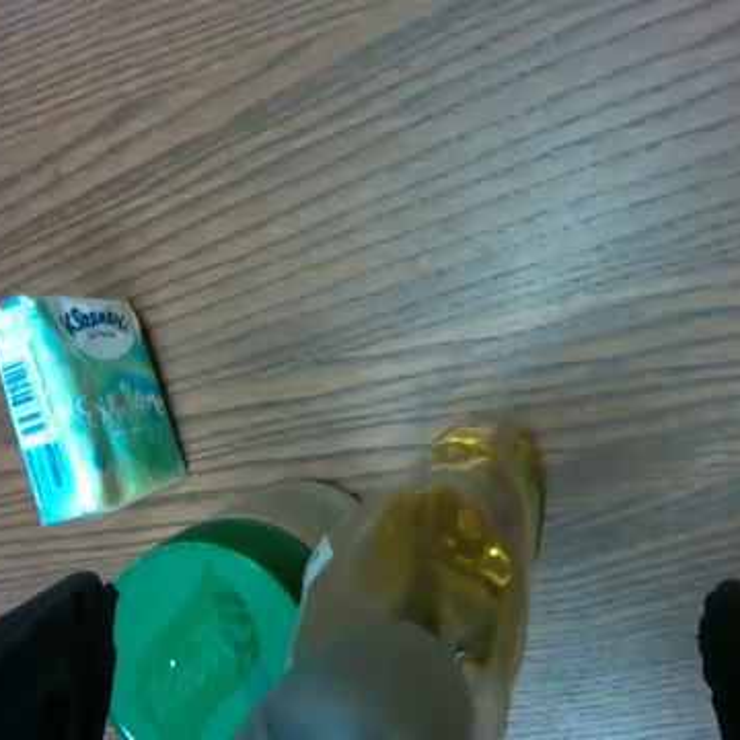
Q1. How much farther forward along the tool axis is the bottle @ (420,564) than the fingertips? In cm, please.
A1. 2.1 cm

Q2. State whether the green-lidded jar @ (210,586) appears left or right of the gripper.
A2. left

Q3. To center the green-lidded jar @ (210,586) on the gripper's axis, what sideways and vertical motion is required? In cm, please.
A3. left: 5.6 cm, down: 5.2 cm

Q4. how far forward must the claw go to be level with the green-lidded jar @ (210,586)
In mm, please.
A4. 60 mm

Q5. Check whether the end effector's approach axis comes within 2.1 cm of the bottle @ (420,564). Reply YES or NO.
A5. YES

